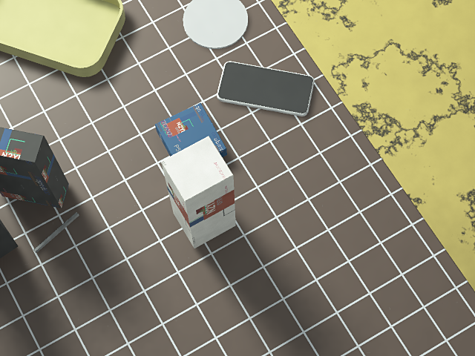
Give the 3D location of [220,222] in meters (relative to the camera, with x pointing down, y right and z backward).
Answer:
(0.064, -0.024, -1.278)

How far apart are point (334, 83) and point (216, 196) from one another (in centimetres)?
128.3

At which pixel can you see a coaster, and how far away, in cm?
(215, 22), 145.1 cm

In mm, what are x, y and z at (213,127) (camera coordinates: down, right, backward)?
(-75, -36, -1358)

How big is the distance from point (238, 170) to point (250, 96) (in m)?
0.124

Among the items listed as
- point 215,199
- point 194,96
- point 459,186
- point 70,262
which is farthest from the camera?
point 459,186

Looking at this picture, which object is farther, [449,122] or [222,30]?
[449,122]

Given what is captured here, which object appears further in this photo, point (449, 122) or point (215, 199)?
point (449, 122)

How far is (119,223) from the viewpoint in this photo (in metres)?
1.331

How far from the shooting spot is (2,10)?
1.466 meters

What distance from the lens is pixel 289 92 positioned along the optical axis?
1.398 meters

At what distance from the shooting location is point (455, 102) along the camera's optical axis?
2.370 metres

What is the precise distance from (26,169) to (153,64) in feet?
1.034

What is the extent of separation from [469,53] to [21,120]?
1.427 metres

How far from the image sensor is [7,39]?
1445mm

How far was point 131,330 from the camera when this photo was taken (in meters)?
1.272

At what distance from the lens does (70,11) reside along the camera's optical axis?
146.3 centimetres

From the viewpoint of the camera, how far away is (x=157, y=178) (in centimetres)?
135.7
